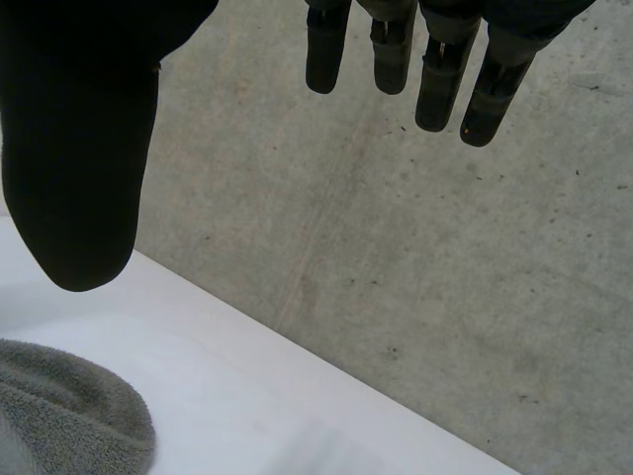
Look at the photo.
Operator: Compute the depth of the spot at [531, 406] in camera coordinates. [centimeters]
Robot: The spot at [531, 406] sits about 58.6 centimeters away.
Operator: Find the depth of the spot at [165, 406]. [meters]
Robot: Estimated at 0.429 meters.
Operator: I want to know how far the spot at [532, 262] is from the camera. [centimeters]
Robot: 58.5 centimeters from the camera.
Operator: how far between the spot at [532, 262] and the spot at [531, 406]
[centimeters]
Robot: Estimated: 21.8 centimeters.
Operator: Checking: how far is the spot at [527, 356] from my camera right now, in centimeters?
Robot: Depth: 58.8 centimeters.
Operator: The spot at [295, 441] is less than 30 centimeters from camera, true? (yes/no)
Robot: No
